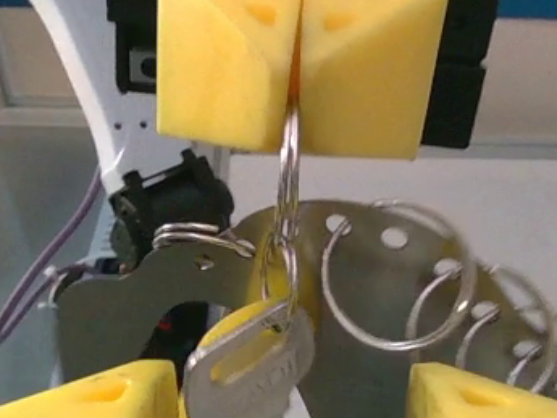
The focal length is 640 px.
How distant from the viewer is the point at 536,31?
0.743m

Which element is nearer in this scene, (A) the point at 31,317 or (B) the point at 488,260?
(A) the point at 31,317

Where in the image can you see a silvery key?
[247, 372]

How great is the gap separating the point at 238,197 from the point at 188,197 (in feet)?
0.700

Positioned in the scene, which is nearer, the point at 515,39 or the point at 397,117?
the point at 397,117

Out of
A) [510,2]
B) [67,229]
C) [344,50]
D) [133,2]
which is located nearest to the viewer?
[344,50]

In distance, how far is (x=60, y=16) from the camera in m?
0.436

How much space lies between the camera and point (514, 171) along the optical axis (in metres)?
0.728

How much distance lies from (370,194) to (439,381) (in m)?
0.612

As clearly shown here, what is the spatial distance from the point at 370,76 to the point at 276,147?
18 mm

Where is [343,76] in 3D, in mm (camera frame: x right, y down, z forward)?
(10, -20, 92)

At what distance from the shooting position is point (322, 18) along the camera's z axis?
0.094 meters

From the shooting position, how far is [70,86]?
2.553ft

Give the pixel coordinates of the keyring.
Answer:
[288,168]

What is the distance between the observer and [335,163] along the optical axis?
726mm

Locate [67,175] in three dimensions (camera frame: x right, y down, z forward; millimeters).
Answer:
(-231, -38, 694)

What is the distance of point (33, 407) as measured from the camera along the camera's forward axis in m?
0.077

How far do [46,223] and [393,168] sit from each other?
37.8cm

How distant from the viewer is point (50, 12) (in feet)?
1.454
